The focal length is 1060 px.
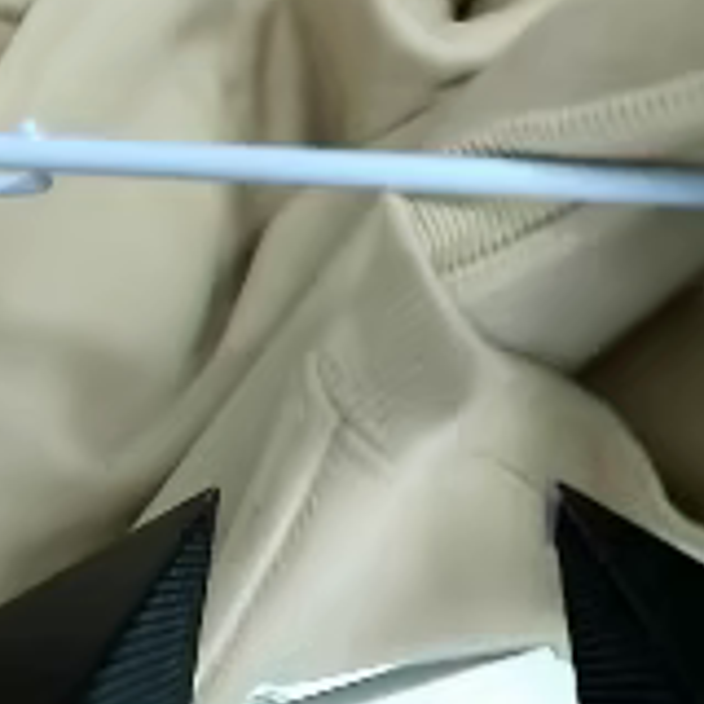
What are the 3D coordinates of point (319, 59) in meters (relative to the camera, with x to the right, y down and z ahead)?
(-0.010, -0.089, 0.322)

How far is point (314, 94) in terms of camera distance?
327 mm

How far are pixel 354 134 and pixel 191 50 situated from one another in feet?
0.179

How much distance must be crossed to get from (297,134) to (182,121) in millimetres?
36

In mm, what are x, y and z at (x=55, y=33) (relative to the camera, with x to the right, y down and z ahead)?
(-84, -90, 301)

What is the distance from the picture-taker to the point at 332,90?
0.323m

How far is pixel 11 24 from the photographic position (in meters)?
0.299

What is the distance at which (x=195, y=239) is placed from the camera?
314mm

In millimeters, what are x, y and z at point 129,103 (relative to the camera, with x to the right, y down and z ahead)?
(-65, -73, 312)

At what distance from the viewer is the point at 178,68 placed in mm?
318

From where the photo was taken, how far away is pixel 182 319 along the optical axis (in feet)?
1.020

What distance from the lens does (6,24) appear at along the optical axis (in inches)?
11.76

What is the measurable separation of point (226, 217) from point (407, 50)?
7.1 centimetres

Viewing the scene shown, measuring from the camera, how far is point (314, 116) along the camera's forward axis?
32.9 centimetres

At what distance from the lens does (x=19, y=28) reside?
297 millimetres

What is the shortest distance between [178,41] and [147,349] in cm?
9.3
